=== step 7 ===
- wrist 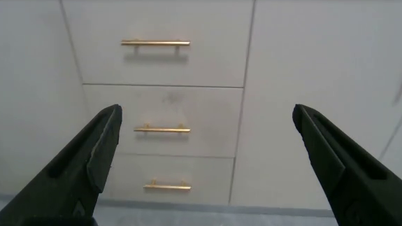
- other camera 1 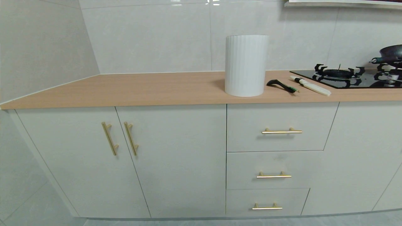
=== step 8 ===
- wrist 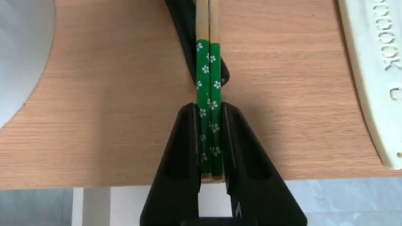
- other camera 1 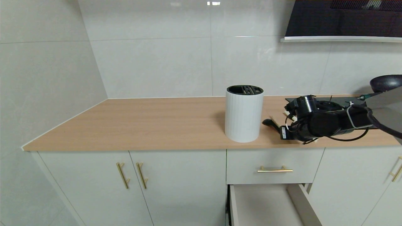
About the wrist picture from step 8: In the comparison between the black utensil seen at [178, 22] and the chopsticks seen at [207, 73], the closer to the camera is the chopsticks.
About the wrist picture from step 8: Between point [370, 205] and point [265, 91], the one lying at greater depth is point [370, 205].
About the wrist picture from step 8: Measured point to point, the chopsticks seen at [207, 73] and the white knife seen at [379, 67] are 4 inches apart.
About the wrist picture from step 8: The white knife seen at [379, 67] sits 6 inches from the camera.
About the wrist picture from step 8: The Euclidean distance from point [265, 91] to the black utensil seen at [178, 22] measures 3 inches.
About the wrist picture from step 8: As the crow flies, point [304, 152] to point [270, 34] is 3 inches.
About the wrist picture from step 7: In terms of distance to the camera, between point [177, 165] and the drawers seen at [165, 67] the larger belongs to point [177, 165].
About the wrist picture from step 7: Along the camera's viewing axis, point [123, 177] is 28 inches out.
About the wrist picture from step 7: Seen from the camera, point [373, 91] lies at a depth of 21 inches.
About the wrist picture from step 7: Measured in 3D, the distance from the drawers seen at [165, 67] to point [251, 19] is 8 inches.
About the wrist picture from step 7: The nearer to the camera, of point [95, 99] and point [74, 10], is point [74, 10].
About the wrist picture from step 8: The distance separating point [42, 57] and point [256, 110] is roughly 6 inches.
